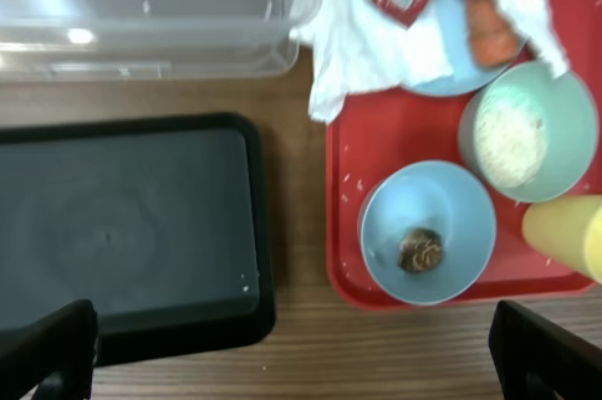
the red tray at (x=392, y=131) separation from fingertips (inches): 11.6
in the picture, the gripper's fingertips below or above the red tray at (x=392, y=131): below
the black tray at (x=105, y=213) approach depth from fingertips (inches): 8.3
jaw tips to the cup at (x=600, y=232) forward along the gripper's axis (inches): 8.8
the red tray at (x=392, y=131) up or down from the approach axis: down
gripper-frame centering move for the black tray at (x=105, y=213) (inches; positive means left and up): (6.2, -3.9)
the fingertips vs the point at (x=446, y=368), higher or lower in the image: higher
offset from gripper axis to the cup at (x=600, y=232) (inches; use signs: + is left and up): (-10.5, -5.0)
